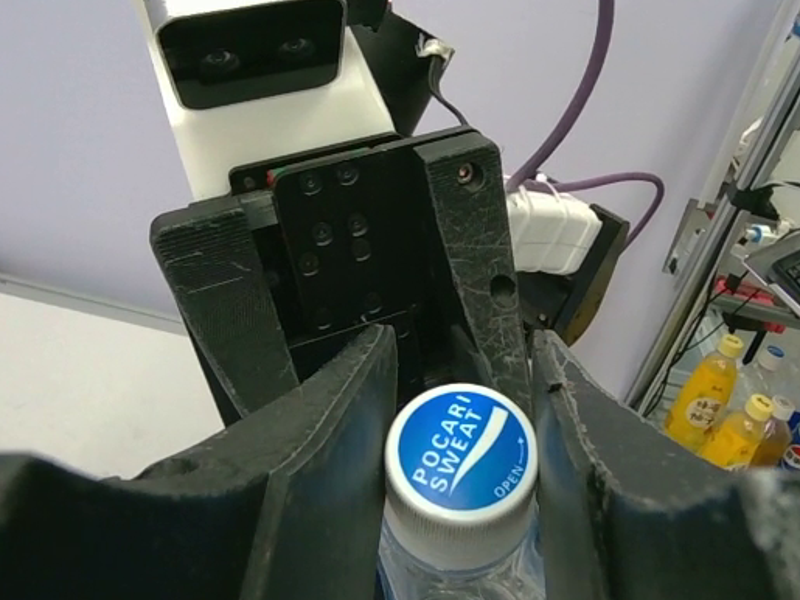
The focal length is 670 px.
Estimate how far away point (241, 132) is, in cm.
18.0
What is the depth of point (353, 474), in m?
0.10
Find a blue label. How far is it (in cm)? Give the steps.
Location: (460, 436)
Endpoints: (462, 392), (462, 509)
Apparent size = 509 - 392 = 117 px
Real size ≈ 2.3 cm
Distance = focal length · real size / apparent size = 670 · 2.3 / 117 = 13.2 cm
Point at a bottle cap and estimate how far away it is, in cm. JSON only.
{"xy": [758, 411], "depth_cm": 81.2}
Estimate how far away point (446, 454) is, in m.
0.12
